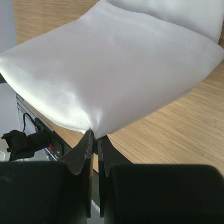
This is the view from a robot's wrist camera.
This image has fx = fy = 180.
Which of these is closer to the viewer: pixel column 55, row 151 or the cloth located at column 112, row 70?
the cloth located at column 112, row 70

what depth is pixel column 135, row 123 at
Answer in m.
around 0.327 meters

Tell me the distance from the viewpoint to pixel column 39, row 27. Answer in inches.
around 19.3 inches

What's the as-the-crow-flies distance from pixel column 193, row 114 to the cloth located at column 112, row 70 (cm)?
around 13.5 centimeters

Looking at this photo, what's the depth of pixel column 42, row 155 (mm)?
around 737 millimeters

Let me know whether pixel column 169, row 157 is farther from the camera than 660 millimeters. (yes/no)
no

